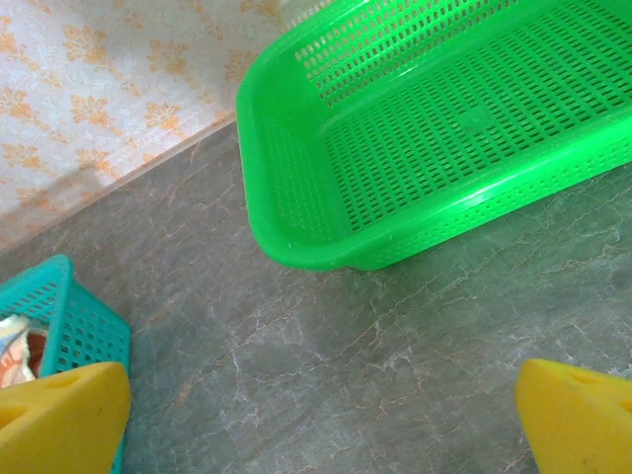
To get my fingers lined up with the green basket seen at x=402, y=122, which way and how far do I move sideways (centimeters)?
Should be 8.0 cm to the right.
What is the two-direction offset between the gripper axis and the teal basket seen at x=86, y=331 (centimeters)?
In gripper coordinates, pointing the fingers straight at the teal basket seen at x=86, y=331 calls for a shift of 21.8 cm to the left and 16.5 cm down.
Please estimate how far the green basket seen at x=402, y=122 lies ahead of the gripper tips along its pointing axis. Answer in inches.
Looks like 12.6 in.
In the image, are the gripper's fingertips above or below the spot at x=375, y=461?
The gripper's fingertips appear above the spot at x=375, y=461 in the image.
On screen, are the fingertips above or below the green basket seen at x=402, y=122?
The fingertips appear below the green basket seen at x=402, y=122 in the photo.
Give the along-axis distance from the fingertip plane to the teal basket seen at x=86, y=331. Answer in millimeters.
Still 212 mm.
